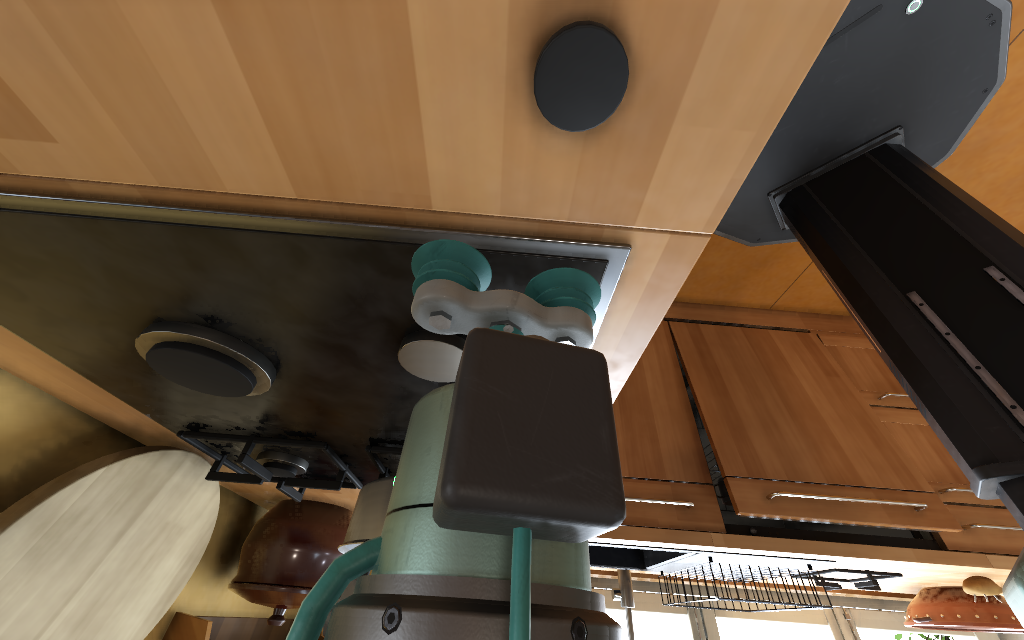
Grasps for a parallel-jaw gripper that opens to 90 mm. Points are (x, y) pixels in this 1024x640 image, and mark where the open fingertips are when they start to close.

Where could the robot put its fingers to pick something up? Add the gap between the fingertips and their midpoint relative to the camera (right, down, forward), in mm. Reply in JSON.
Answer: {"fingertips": [[511, 101], [654, 50]], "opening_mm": 62, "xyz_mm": [29, -105, 158]}

